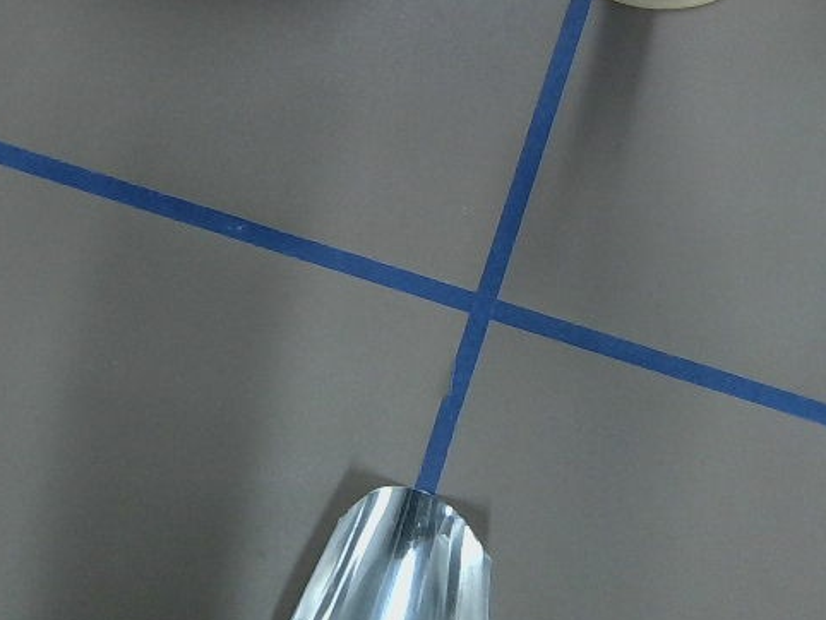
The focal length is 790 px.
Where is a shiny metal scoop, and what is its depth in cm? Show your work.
Pixel: (405, 566)
Edges: (321, 558), (489, 558)
Span in the image = 489 − 321 = 168 px
Real span ≈ 7.6 cm
Depth = focal length × real span / span in the image = 790 × 7.6 / 168 = 35.7 cm
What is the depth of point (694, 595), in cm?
37.1
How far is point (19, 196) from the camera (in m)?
0.357
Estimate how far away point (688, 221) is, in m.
0.376
